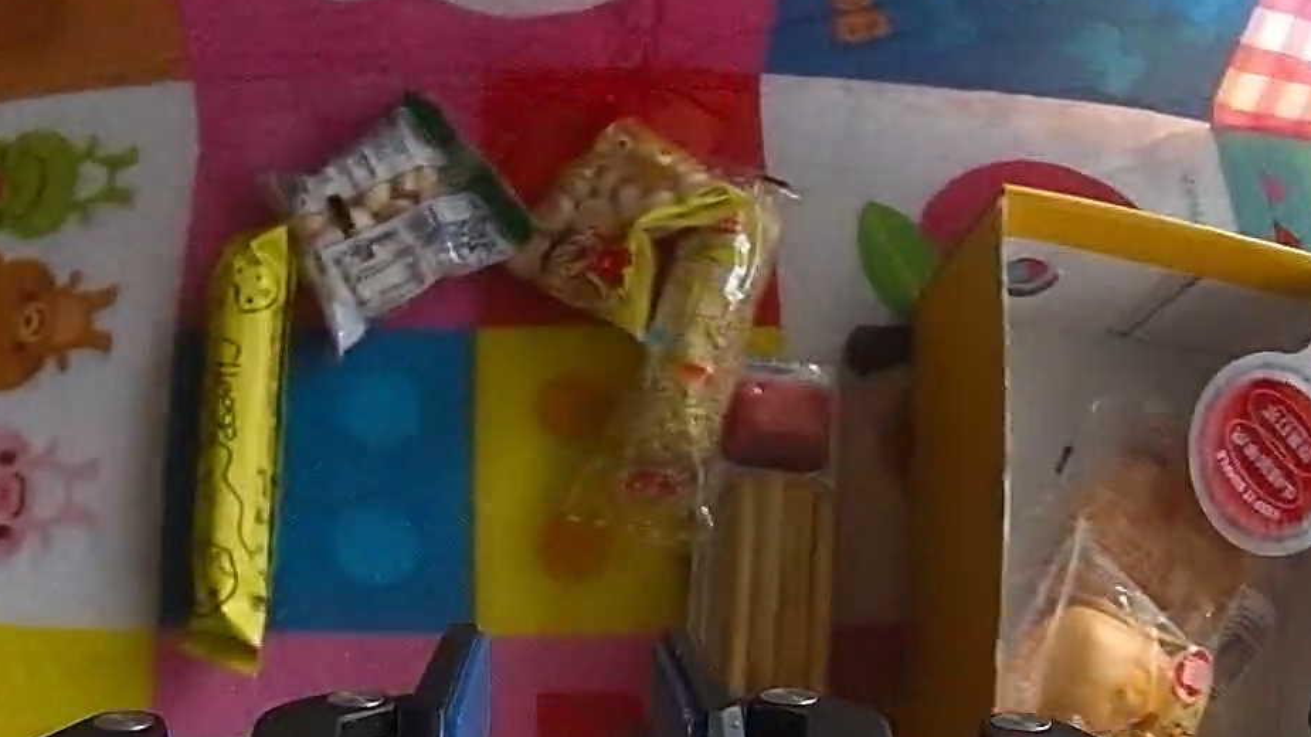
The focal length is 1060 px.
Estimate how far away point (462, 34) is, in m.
0.341
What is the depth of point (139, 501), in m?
0.318
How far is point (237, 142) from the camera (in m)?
0.353
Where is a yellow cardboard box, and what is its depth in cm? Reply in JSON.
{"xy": [1067, 301], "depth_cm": 31.2}
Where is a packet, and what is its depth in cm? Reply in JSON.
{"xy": [406, 211], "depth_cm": 33.0}
